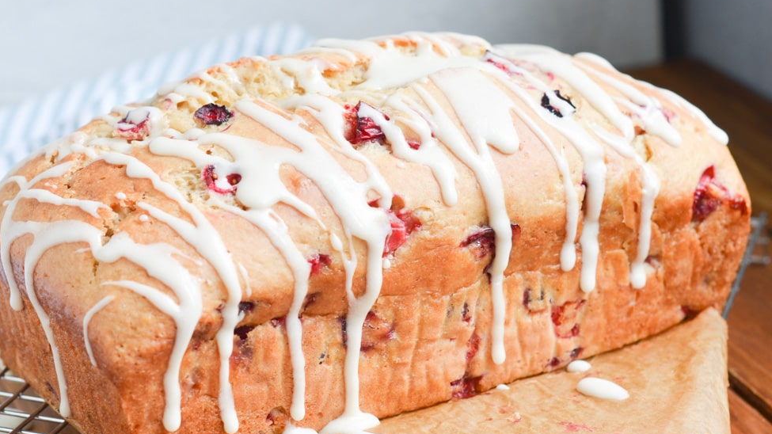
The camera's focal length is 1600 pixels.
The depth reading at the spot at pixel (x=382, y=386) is 461 mm.
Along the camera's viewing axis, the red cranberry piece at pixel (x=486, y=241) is 459 mm out.
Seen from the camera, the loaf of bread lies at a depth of 440 mm.
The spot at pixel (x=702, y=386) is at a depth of 465 mm.
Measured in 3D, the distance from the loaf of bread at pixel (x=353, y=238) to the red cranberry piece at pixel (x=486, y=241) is 43 mm.
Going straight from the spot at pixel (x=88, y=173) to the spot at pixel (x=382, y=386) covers 104 mm.
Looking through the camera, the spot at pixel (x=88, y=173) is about 452 mm away.
